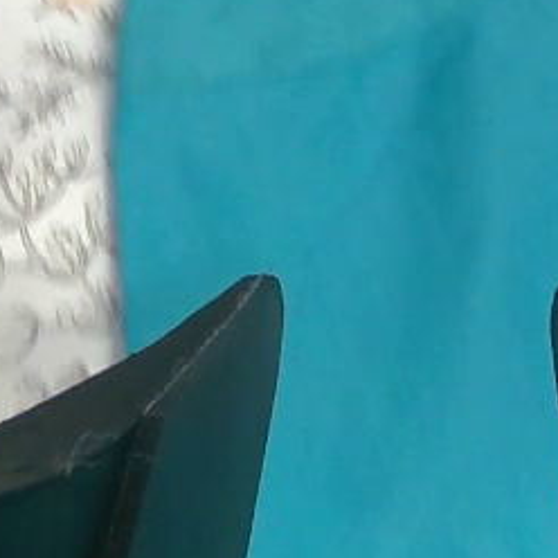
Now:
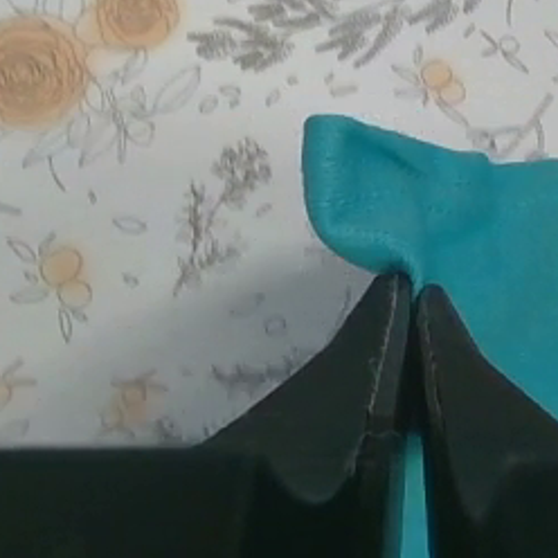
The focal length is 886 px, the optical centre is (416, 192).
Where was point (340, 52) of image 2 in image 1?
out of view
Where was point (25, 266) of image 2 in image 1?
out of view
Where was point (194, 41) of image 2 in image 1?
out of view
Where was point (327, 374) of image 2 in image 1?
on the gripper
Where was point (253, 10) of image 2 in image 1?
out of view
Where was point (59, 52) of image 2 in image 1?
out of view
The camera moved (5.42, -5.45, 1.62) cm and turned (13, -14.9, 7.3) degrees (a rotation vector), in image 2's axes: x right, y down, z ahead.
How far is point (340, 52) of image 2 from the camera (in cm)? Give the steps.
Same point in image 1: out of view, so can't triangulate
Depth ≈ 30.6 cm
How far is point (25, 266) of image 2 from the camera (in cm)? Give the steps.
Same point in image 1: out of view, so can't triangulate
Depth ≈ 27.4 cm
